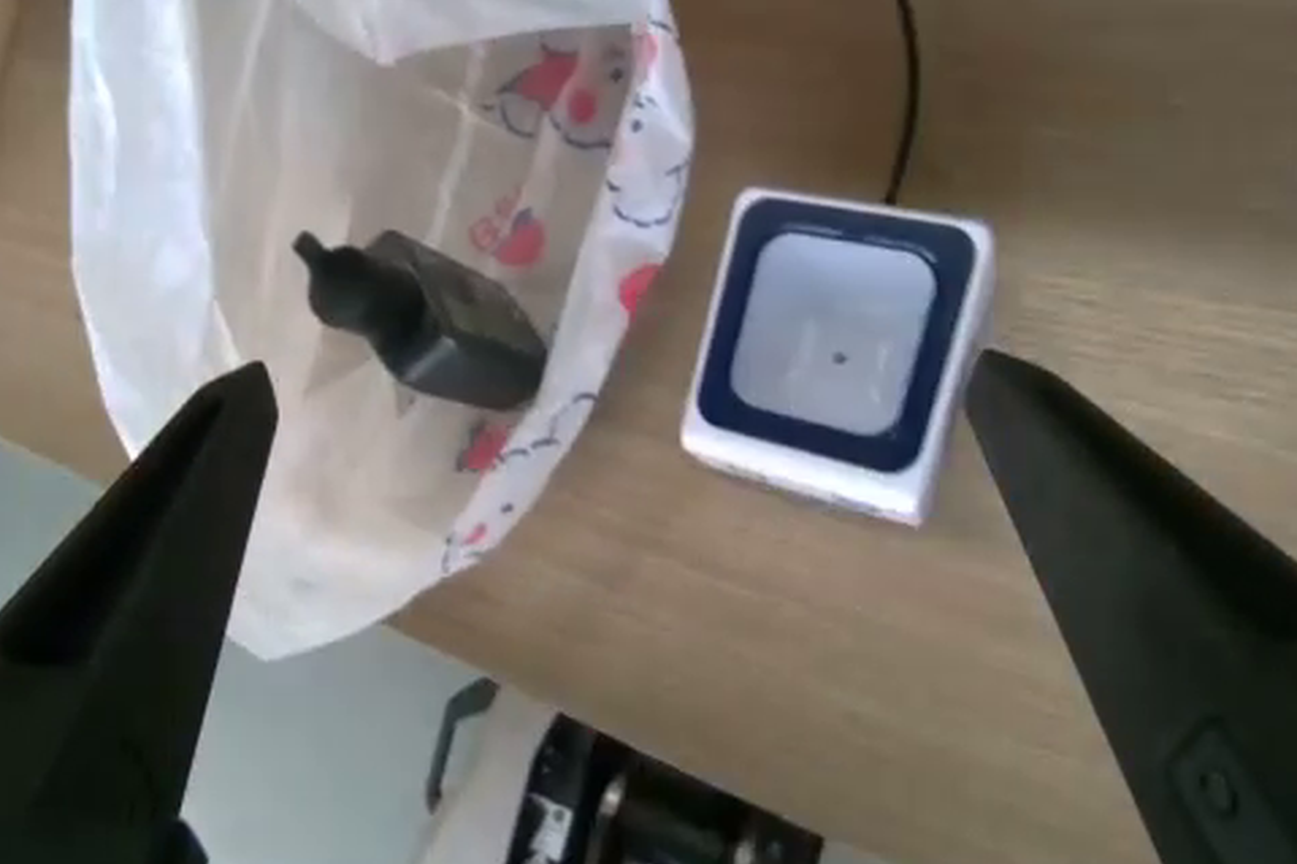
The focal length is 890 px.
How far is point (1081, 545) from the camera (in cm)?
9.7
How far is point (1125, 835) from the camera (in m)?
0.319
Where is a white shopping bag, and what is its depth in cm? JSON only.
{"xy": [337, 93], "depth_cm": 44.0}
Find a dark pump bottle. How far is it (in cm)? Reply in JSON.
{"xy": [456, 342], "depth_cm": 35.8}
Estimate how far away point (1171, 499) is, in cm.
8.7
